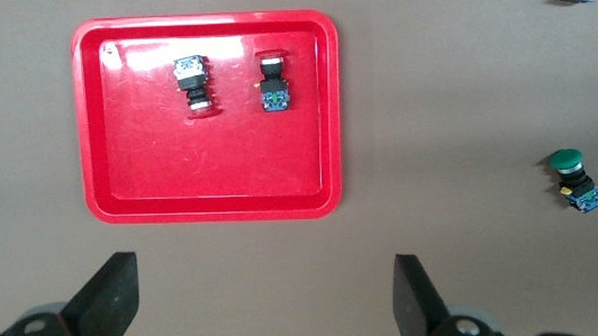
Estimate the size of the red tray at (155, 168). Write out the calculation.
Actual size ≈ 33.6 cm
Edges: (77, 123), (340, 112)
Apparent size = √((340 - 77)² + (123 - 112)²) = 263 px
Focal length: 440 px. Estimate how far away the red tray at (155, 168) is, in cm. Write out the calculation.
Distance = focal length · actual size / apparent size = 440 · 33.6 / 263 = 56.2 cm
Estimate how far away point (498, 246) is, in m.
0.60
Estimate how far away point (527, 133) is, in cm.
57.6
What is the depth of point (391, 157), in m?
0.58
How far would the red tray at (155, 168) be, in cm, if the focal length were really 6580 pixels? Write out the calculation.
Distance = focal length · actual size / apparent size = 6580 · 33.6 / 263 = 840.6 cm
